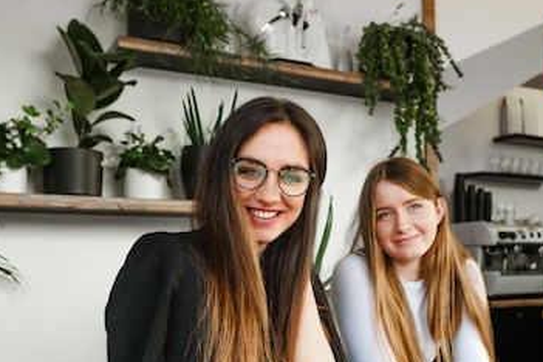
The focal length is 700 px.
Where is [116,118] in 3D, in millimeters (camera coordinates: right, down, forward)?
(-559, -225, 2667)

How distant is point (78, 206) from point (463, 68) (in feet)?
9.16

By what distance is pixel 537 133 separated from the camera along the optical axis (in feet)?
18.1

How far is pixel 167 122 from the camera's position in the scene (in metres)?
2.84

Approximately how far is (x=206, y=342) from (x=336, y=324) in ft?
1.51

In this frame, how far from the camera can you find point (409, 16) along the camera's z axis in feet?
11.1

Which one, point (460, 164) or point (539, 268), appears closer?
point (539, 268)

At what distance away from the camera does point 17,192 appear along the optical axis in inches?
94.1

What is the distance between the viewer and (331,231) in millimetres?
3120

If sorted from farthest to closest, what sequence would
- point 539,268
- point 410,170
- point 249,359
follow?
point 539,268 → point 410,170 → point 249,359

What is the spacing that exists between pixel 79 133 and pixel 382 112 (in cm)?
140

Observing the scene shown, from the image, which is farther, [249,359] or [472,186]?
[472,186]

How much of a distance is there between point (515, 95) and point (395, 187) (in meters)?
4.18

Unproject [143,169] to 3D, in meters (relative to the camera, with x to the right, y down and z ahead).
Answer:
(-0.45, -0.04, 2.58)

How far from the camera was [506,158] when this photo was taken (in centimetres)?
534

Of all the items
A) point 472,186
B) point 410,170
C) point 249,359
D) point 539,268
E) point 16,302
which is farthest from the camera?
point 472,186

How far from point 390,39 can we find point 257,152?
1.90 meters

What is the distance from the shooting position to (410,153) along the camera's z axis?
3.29 meters

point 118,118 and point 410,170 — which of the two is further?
point 118,118

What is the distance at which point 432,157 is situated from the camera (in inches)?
130

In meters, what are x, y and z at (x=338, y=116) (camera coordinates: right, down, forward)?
(0.30, -0.29, 3.18)

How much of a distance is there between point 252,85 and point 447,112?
5.99ft

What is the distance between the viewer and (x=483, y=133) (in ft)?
17.7
